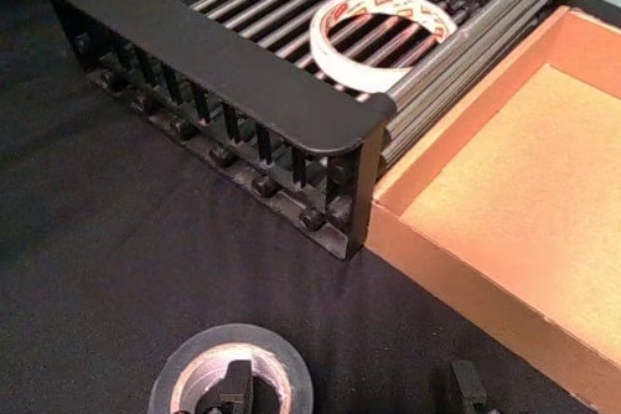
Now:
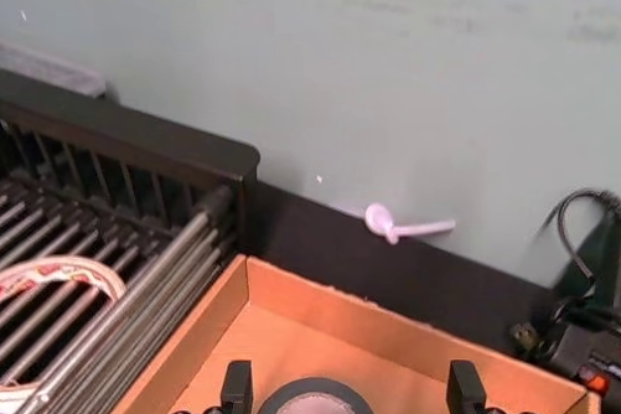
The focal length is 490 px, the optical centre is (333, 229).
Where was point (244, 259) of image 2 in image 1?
[566, 11]
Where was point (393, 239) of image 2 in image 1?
out of view
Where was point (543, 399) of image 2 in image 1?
out of view
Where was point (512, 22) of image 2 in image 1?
out of view
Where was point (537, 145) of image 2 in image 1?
out of view
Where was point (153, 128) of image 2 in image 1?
out of view
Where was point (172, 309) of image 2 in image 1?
[515, 29]
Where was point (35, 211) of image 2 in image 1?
out of view
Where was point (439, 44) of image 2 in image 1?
out of view
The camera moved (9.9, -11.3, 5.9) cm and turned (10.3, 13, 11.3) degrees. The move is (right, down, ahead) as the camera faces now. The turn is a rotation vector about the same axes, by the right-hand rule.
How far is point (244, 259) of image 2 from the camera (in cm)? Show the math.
Match in image 1: (566, 11)
Lens distortion: small
Without the rotation = (566, 11) rotated by (-10.3, -13, -11.3) degrees = (399, 94)
Shift in y = 94 - 259 = -165 px
Pixels from centre = 94 - 229 = -135 px
Depth = (focal length * move down - pixels from centre * move ahead) / shift = (490 * (-11.3) - (-135) * 5.9) / (-165) = (-5537 - (-796.5)) / (-165) = -4740.5 / (-165) = 28.7 cm
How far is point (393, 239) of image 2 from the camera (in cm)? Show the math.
Match in image 1: out of view, so can't triangulate
Depth: about 34.8 cm
